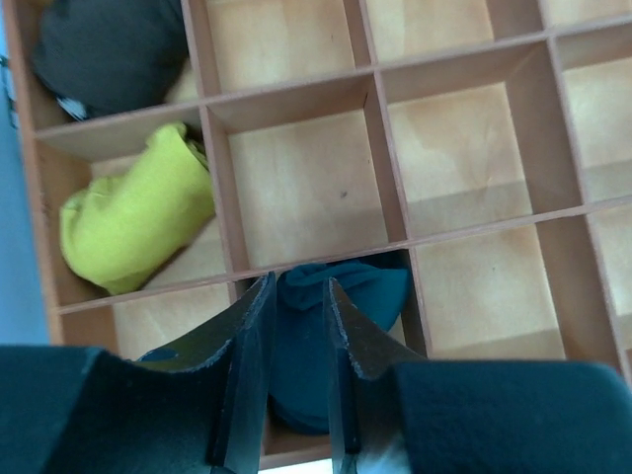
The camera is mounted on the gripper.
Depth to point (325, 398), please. That's 6.9 inches.
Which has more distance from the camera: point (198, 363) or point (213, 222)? Point (213, 222) is the more distant one.
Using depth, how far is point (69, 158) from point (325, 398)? Somewhere around 7.2 inches.
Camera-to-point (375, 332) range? The depth is 3.7 inches.
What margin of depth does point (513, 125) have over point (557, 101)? It's 1.6 inches deeper.
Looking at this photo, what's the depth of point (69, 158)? 8.1 inches, roughly.
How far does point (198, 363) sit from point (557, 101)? Just about 7.8 inches.
